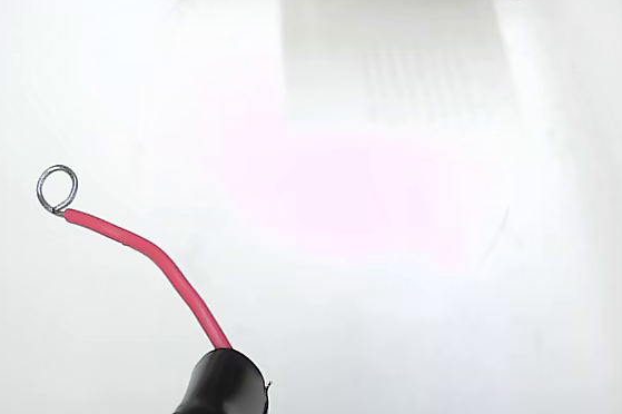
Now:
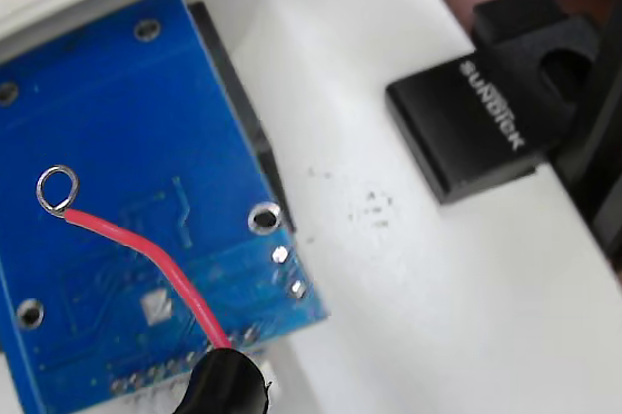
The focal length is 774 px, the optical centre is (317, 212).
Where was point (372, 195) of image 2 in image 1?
out of view
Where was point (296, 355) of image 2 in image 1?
[495, 8]
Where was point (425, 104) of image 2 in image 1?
out of view
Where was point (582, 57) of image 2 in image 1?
out of view
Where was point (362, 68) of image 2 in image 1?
out of view
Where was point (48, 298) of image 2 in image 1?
out of view
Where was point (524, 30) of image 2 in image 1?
out of view
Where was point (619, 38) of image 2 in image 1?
out of view
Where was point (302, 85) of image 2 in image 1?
out of view
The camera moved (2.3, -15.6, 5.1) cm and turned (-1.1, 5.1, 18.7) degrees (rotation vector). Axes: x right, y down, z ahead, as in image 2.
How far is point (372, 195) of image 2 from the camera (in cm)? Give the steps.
Same point in image 1: out of view, so can't triangulate
Depth ≈ 27.9 cm
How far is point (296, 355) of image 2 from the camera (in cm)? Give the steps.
Same point in image 1: (495, 8)
Lens distortion: too large to triangulate
Depth ≈ 25.8 cm
